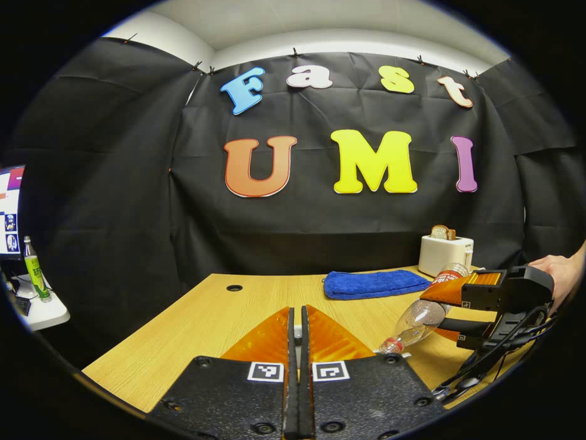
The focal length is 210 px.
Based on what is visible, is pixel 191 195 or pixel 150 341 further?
pixel 191 195

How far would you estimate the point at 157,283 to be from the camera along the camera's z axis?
66.5 centimetres

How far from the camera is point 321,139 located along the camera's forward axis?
29.28 inches

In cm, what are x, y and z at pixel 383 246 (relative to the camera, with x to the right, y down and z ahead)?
(35.1, 11.7, 72.3)

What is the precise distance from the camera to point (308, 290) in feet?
1.949

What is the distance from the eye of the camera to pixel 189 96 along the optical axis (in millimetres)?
821

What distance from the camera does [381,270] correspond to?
0.742 metres

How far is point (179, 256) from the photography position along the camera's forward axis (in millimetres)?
786

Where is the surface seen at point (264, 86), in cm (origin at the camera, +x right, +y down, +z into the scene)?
(-14.4, -74.8, 78.0)

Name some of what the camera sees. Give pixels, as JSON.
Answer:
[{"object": "black cloth wall", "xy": [106, 202]}, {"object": "glowing monitor screen", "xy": [5, 208]}]

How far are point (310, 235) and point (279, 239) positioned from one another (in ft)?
0.389

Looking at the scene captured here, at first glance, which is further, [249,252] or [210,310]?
[249,252]

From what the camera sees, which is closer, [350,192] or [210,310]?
[210,310]

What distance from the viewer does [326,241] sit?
2.435ft

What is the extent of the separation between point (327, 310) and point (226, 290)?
32.8 centimetres

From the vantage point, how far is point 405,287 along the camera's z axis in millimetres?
516

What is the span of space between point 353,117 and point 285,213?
0.544m

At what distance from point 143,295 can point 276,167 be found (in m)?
0.806
